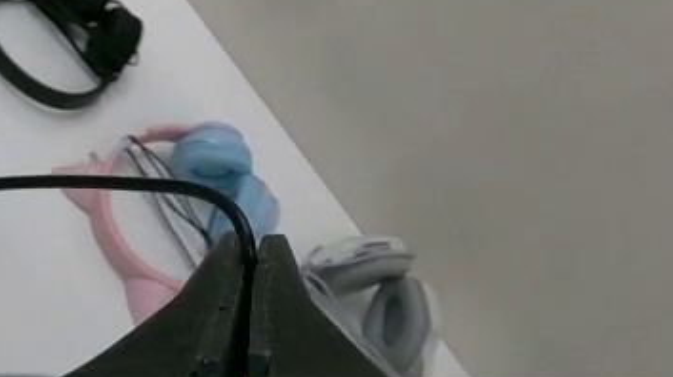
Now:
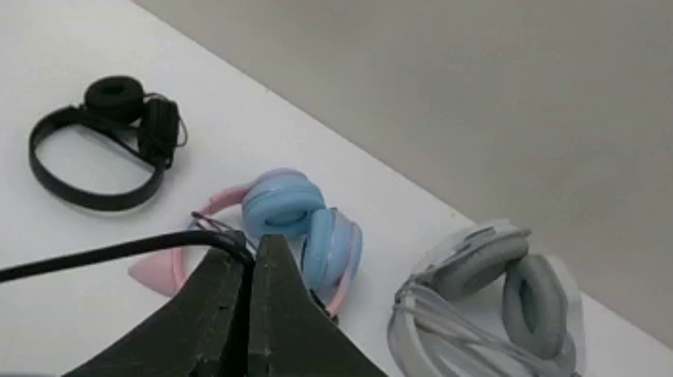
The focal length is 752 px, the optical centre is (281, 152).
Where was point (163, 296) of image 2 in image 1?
[84, 215]
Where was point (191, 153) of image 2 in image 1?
[134, 72]
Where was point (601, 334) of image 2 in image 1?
[433, 360]
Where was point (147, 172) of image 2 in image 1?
[92, 79]
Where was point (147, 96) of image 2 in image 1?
[111, 1]
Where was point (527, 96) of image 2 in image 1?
[457, 137]
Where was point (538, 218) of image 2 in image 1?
[418, 244]
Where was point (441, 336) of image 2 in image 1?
hidden
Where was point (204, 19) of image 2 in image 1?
out of view
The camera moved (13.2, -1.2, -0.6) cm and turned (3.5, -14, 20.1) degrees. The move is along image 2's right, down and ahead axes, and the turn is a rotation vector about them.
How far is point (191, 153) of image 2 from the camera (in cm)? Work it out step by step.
Match in image 1: (134, 72)
Lens distortion: small
Without the rotation = (134, 72) rotated by (-3.5, 14, -20.1) degrees = (306, 141)
Shift in x = 306 - 191 = 115 px
Pixels from centre = 306 - 281 = 25 px
Depth = (focal length * move right - pixels from centre * move ahead) / shift = (752 * 13.2 - 25 * (-0.6)) / 115 = (9926.4 - (-15)) / 115 = 9941.4 / 115 = 86.4 cm
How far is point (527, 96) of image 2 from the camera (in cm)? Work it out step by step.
Match in image 1: (457, 137)
Lens distortion: small
Without the rotation = (457, 137) rotated by (-3.5, 14, -20.1) degrees = (653, 84)
Shift in x = 653 - 527 = 126 px
Pixels from centre = 653 - 281 = 372 px
Depth = (focal length * move right - pixels from centre * move ahead) / shift = (752 * 13.2 - 372 * (-0.6)) / 126 = (9926.4 - (-223.2)) / 126 = 10149.6 / 126 = 80.6 cm
